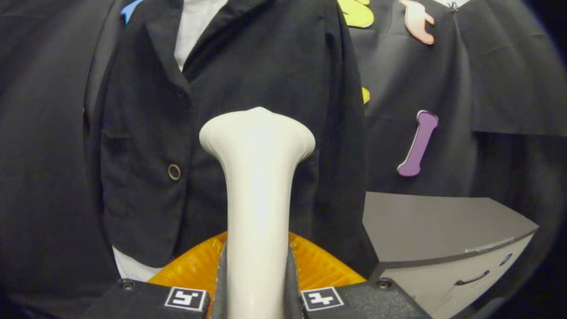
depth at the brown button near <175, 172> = 27.5cm.
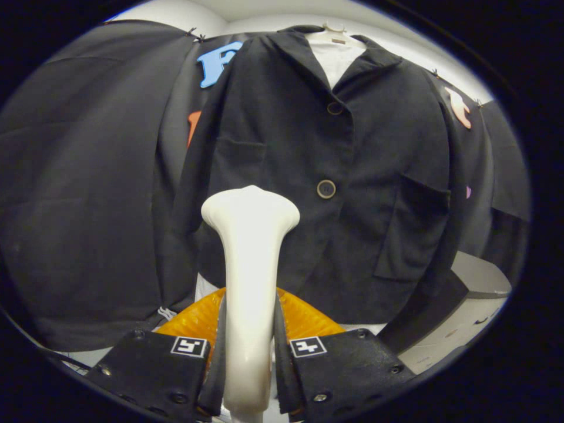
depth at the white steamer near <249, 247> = 12.4cm.
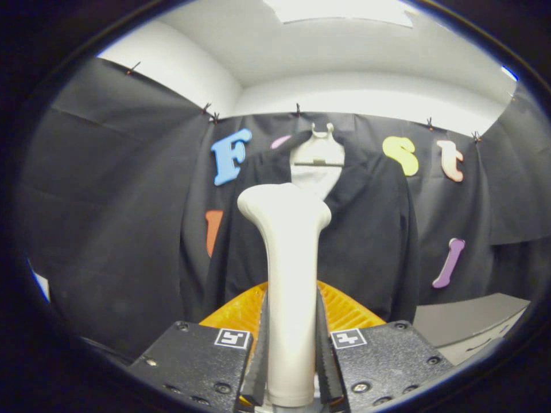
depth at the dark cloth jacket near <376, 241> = 31.8cm.
